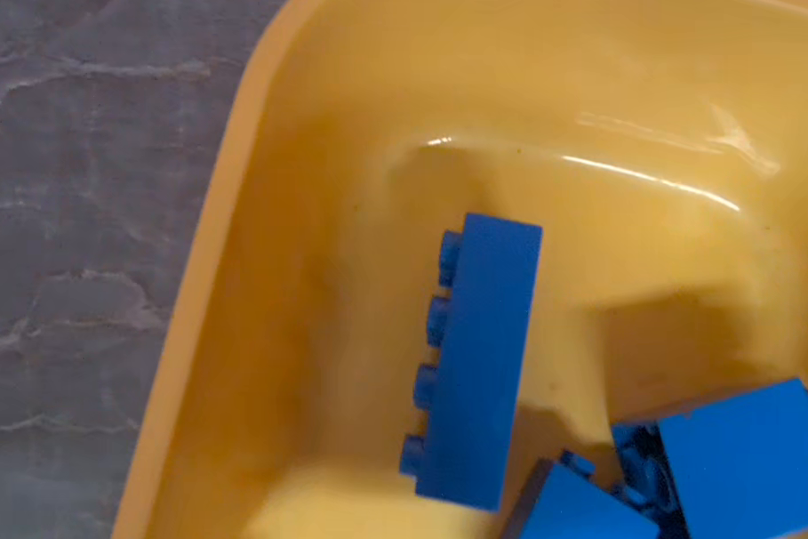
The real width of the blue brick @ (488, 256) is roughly 2 cm.
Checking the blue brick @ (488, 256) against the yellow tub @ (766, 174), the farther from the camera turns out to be the yellow tub.
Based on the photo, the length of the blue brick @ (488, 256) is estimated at 6 cm.
